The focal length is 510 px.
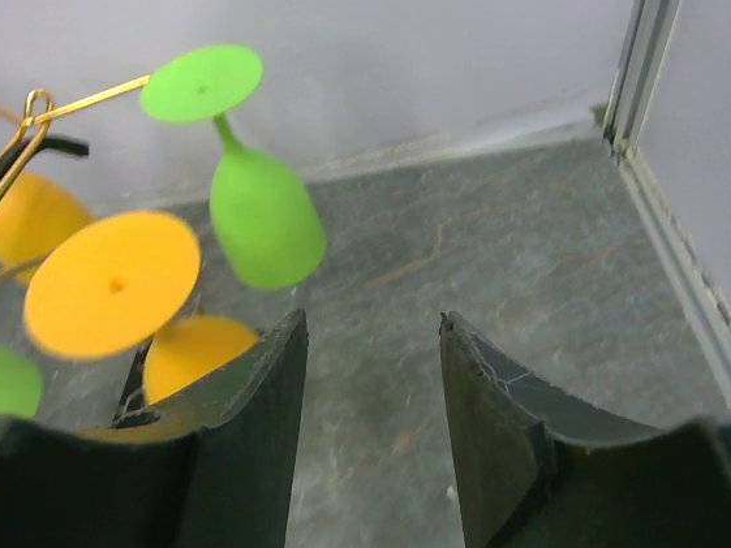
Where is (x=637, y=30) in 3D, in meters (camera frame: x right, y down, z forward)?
(0.282, -0.252, 0.512)

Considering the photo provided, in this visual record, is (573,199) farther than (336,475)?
Yes

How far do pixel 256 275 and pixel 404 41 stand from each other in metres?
0.29

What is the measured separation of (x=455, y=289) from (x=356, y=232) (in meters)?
0.14

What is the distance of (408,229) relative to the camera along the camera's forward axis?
22.29 inches

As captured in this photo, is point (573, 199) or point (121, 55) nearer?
point (121, 55)

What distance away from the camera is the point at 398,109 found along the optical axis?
58.2 cm

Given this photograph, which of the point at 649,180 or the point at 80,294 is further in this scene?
the point at 649,180

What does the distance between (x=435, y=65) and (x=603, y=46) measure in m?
0.19

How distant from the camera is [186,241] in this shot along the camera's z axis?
0.23m

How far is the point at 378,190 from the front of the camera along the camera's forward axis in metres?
0.61

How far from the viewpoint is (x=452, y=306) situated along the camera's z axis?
50.0cm

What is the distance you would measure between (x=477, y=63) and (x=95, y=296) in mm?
469

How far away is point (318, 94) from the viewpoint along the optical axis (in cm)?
55.2

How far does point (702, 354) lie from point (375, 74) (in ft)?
1.36

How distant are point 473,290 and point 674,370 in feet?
0.61

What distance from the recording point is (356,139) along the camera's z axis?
609 millimetres

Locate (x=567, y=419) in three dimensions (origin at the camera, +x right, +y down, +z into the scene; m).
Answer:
(0.029, 0.021, 0.073)

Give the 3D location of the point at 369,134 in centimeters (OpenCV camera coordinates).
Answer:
(0.5, -16.6, 60.6)

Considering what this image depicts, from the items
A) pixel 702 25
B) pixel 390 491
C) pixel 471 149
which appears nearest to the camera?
pixel 390 491

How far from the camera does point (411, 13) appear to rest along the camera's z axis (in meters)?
0.49

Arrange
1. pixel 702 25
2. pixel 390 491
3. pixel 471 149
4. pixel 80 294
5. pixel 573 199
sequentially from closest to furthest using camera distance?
1. pixel 80 294
2. pixel 390 491
3. pixel 702 25
4. pixel 573 199
5. pixel 471 149

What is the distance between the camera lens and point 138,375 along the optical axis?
1.645 ft
